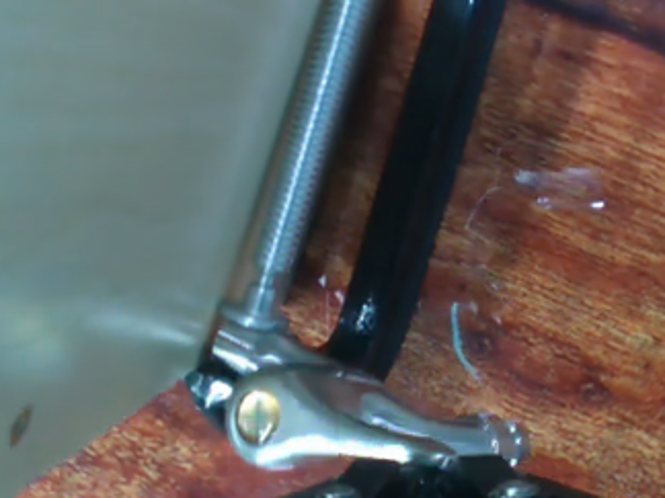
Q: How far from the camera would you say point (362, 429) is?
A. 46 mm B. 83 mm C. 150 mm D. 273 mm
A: D
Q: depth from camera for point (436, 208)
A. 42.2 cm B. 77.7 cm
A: A
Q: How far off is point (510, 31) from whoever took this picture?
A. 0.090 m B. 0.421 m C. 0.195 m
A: B
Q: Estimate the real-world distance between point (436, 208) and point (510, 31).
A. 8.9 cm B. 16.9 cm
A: A
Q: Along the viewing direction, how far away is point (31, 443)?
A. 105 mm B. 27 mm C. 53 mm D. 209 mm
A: D
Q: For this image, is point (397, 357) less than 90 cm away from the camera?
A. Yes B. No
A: A
